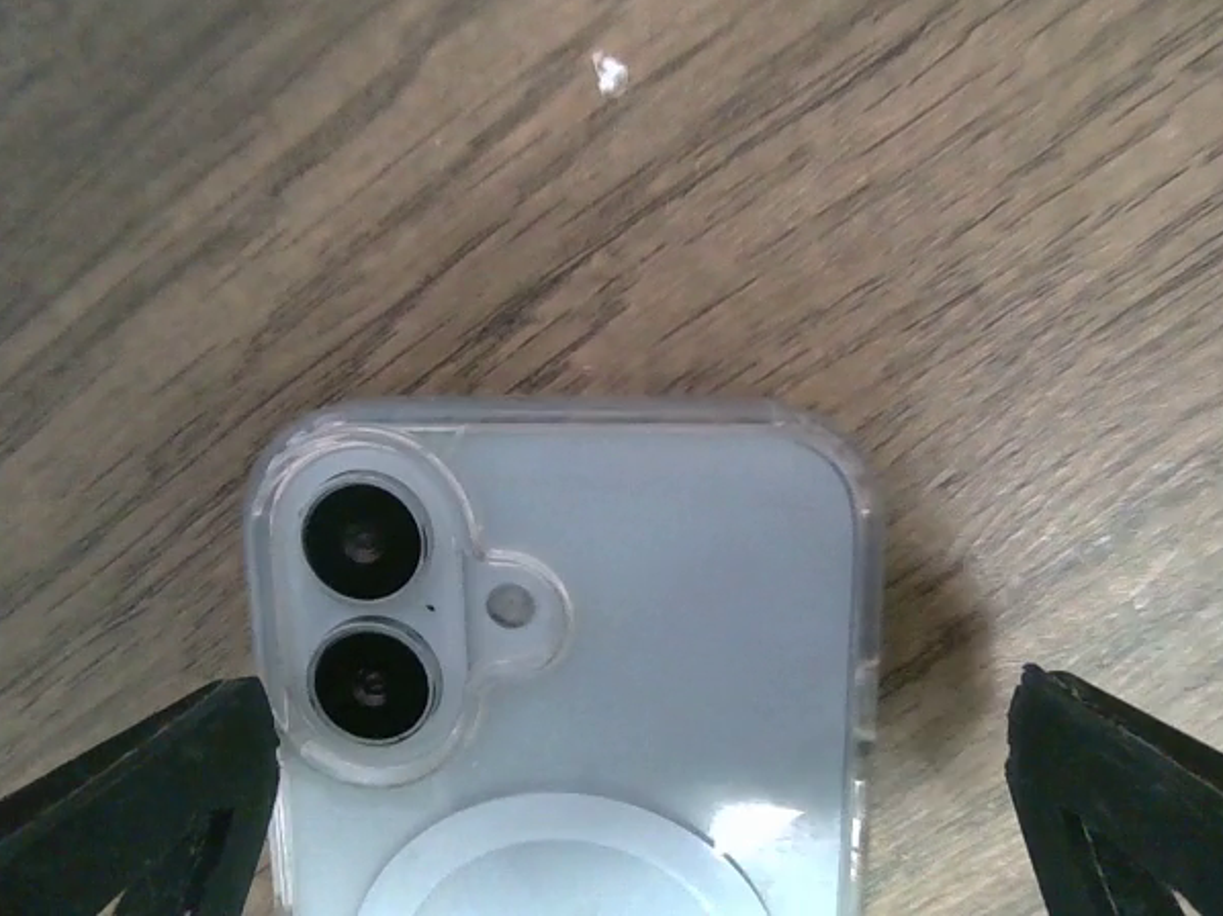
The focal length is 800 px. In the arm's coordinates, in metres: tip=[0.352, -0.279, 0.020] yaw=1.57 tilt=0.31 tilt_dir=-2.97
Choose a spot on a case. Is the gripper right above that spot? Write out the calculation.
Case: at (649, 743)
Where the gripper would land: (642, 710)
Error right in the image ≈ 0.000 m
Error up in the image ≈ -0.004 m
Image right, in the arm's axes = (cos(yaw), sin(yaw)) = (cos(1.57), sin(1.57)) = (0.001, 1.000)
Image up, in the arm's axes = (-sin(yaw), cos(yaw)) = (-1.000, 0.001)
Move = error right · image right + error up · image up = 0.000 · (0.001, 1.000) + (-0.004) · (-1.000, 0.001) = (0.004, 0.000) m
Target = tip + move = (0.352, -0.279) + (0.004, 0.000) = (0.356, -0.279) m
Distance to move = √(0.004² + 0.000²) = 0.004 m
Lined up (within 0.02 m)? 0.004 < 0.02, so yes
